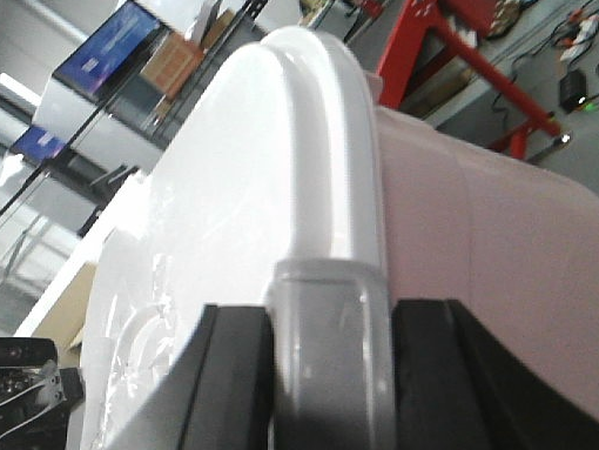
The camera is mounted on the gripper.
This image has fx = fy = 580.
The grey handle located at 331,324: less than 7 cm from camera?
Nope.
Point 139,246: less than 10 cm from camera?
Nope.
Point 442,330: less than 6 cm from camera?
Nope.
Point 283,216: less than 5.7 cm from camera?
Nope.
Point 267,411: less than 20 cm from camera?
Yep.
Point 264,241: less than 6 cm from camera?
Nope.
Camera-to-point 240,146 range?
16.3 cm.
In this picture, how far from the camera is point 362,270?
11.0 cm.
